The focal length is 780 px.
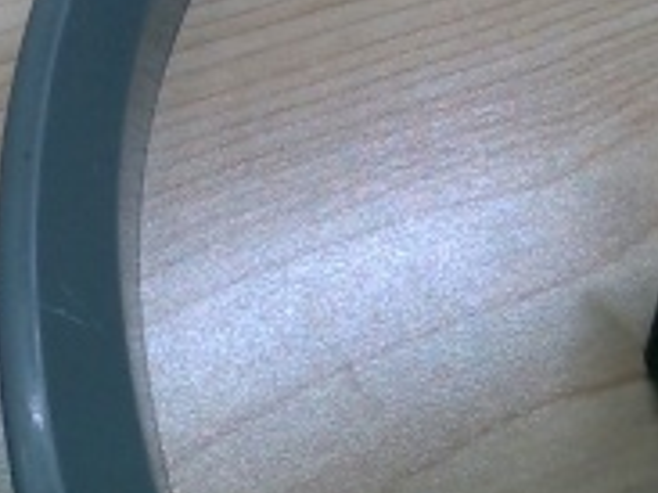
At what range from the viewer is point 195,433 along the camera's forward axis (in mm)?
91

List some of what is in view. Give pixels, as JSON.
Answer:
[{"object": "grey ring", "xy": [80, 268]}]

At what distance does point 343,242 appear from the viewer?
0.338 ft

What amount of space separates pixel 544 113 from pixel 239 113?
4.3 cm

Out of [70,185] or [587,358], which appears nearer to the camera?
[70,185]

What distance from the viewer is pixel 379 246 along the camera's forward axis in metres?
0.104

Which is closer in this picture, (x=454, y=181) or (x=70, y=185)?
(x=70, y=185)

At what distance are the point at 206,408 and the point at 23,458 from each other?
0.029m

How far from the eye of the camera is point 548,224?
0.109m

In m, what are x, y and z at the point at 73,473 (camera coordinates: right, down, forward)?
(-0.023, 0.020, 0.067)

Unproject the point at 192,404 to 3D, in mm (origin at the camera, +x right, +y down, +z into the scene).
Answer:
(-17, 19, 92)

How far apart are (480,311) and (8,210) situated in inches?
2.32

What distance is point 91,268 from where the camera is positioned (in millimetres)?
77

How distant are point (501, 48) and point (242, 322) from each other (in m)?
0.057

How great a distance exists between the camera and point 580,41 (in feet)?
0.397

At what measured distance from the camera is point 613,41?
122 mm

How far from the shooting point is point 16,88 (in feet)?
0.263
